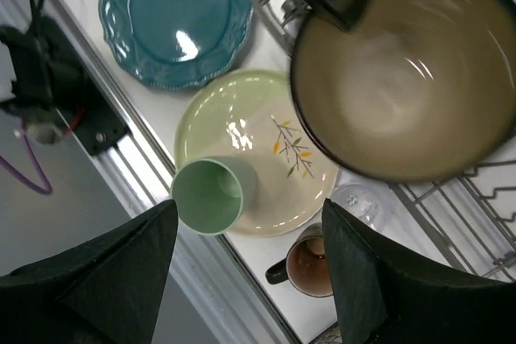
Please estimate how far the rack at [476, 215] lies ahead of the gripper tips along its pointing axis. Report lengths in millimetres. 130 millimetres.
The mug at [302, 267], relative to the gripper: left side or right side? Right.
Would the mug at [302, 267] remain out ahead of the end effector after it moves 40 millimetres forward? Yep.
Relative to where the hand is now, is the rack at [476, 215] left or right? Right.
